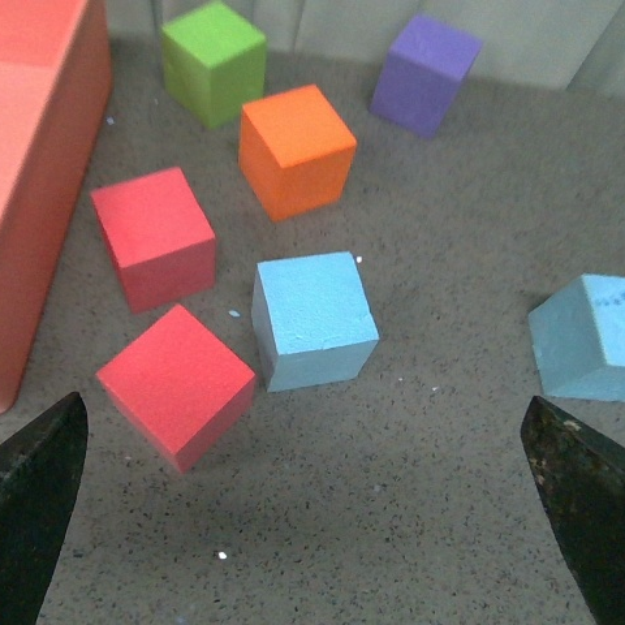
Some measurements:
<question>Distance, please: fingertips to the orange block @ (297, 149).</question>
<answer>approximately 280 mm</answer>
